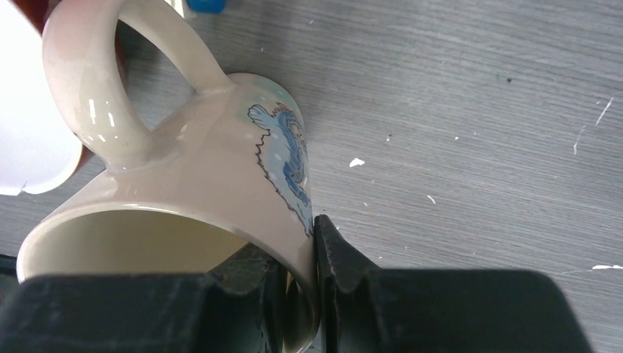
Which one is less deep in the scene, the point at x=382, y=227 or the point at x=20, y=188? Answer in a sentence.
In this photo, of the point at x=382, y=227 and the point at x=20, y=188, the one closer to the camera is the point at x=20, y=188.
Depth to the point at x=481, y=244, please. Give it in meters. Round it. Answer in a sentence.
In camera coordinates, the point at x=481, y=244 has a depth of 0.26 m.
Is the point at x=235, y=37 more than 0.3 m from where the picture was taken? Answer yes or no.
No.
